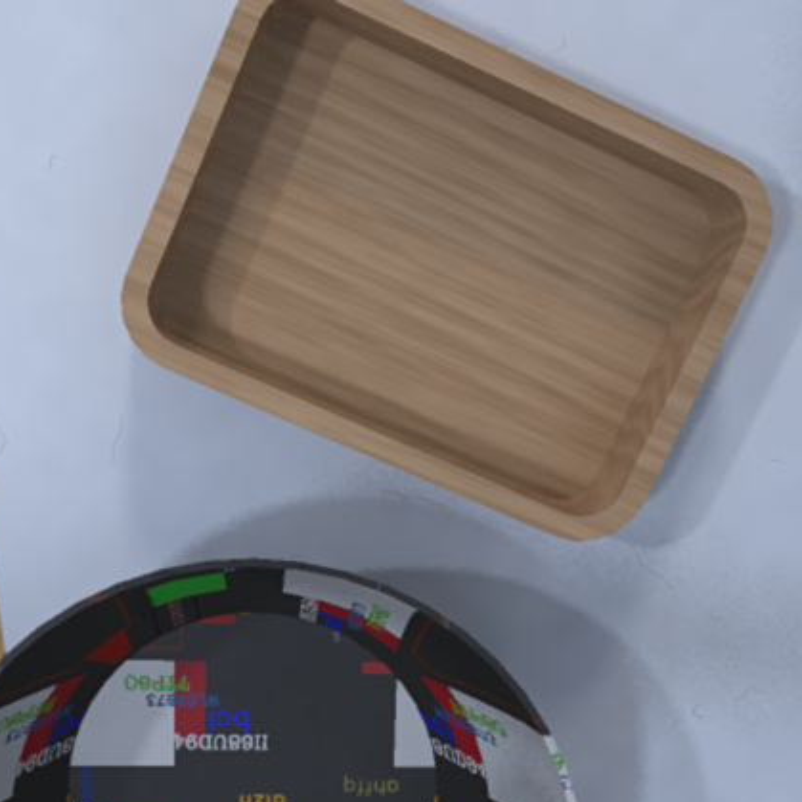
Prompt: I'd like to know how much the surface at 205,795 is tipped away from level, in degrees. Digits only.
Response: 0

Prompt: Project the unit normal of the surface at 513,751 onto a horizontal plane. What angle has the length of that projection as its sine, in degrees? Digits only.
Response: 64

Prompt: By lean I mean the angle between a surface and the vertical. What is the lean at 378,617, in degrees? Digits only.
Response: 28

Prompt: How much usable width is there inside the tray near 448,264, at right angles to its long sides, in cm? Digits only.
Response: 7

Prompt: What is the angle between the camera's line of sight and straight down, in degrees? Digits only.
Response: 9

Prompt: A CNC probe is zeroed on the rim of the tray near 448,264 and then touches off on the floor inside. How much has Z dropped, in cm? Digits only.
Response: 2

